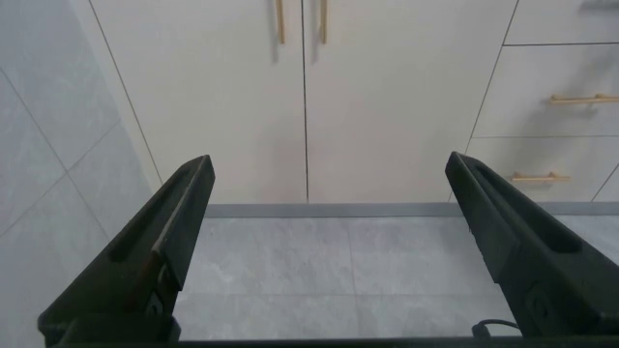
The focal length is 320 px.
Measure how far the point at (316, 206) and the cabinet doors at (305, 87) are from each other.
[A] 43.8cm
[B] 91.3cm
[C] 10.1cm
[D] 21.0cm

[A]

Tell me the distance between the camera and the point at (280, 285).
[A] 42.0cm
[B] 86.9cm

[B]

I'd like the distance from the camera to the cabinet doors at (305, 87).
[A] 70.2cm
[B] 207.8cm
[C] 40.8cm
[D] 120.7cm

[A]

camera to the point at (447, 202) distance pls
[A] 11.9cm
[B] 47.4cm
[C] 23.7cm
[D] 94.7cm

[D]

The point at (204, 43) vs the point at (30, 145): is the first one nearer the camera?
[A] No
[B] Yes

[A]

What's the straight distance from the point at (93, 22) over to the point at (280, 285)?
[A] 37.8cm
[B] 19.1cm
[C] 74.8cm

[C]

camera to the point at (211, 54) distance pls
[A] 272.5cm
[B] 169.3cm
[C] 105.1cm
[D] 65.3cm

[D]

